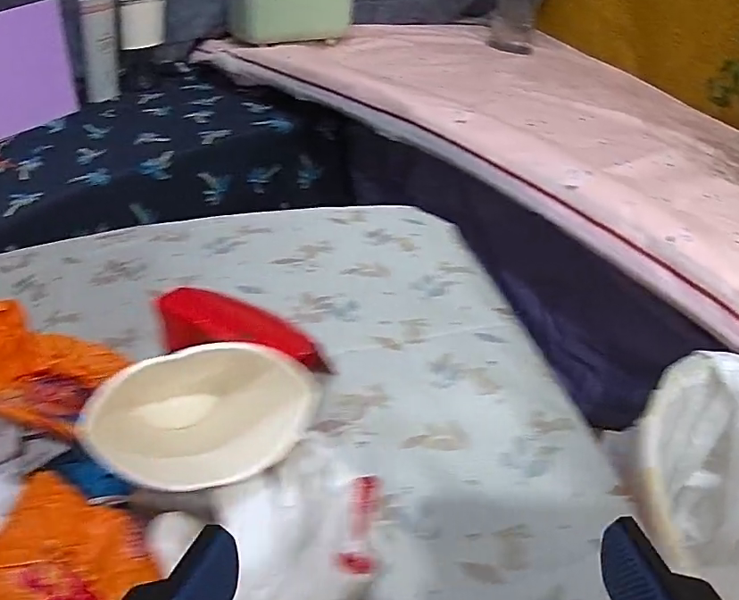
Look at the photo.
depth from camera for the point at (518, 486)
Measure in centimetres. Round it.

~25 centimeters

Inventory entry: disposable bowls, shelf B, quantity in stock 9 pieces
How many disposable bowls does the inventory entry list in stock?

9 pieces

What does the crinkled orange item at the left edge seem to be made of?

Thin plastic

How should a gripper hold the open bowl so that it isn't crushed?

Gently, by its rim

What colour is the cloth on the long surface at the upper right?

The cloth there is pink.

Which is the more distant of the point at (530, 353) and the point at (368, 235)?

The point at (368, 235)

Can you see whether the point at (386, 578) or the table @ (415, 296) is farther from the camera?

The table @ (415, 296)

